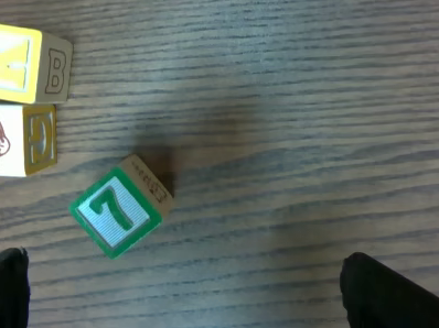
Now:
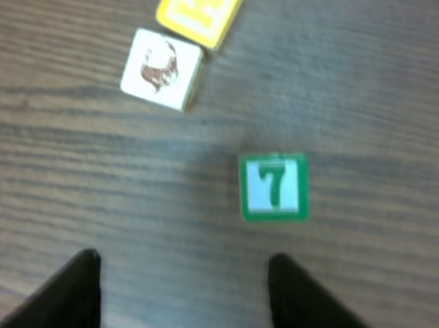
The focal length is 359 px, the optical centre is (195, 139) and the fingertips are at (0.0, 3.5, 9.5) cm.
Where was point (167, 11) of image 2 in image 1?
out of view
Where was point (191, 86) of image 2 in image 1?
[31, 145]
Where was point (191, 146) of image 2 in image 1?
[71, 198]
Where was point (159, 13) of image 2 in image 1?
out of view
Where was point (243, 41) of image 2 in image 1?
[86, 75]
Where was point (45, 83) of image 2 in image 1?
out of view
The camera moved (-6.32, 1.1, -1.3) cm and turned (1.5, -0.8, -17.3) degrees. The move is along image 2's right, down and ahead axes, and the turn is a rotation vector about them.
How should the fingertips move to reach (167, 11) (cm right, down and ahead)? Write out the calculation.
Same point in image 1: out of view, so can't triangulate
Depth by eye ≈ 15.7 cm
Right of the camera = (x − centre x) × depth / focal length = (167 − 195) × 15.7 / 359 = -1.2 cm
Down from the camera = (y − centre y) × depth / focal length = (11 − 139) × 15.7 / 359 = -5.6 cm
From the fingertips = (right, down, depth) − fingertips = (-1.2, -5.6, 15.7) − (0.0, 3.5, 9.5) = (-1.2, -9.1, 6.2) cm
Between the fingers? no
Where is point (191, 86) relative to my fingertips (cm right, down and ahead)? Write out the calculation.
Same point in image 1: (31, 145)
Lens distortion: small
With the camera's turn undone = (31, 145) rotated by (-1.5, 0.8, 17.3) degrees = (41, 106)
Parallax in x = 41 − 191 = -150 px
Pixels from centre = 41 − 195 = -154 px
Depth = (focal length × move right − pixels from centre × move ahead) / parallax = (359 × (-6.32) − (-154) × (-1.3)) / (-150) = (-2268.88 − 200.2) / (-150) = -2469.08 / (-150) = 16.5 cm
Right of the camera = (x − centre x) × depth / focal length = (191 − 195) × 16.5 / 359 = -0.2 cm
Down from the camera = (y − centre y) × depth / focal length = (86 − 139) × 16.5 / 359 = -2.4 cm
From the fingertips = (right, down, depth) − fingertips = (-0.2, -2.4, 16.5) − (0.0, 3.5, 9.5) = (-0.2, -5.9, 7.0) cm
Between the fingers? no
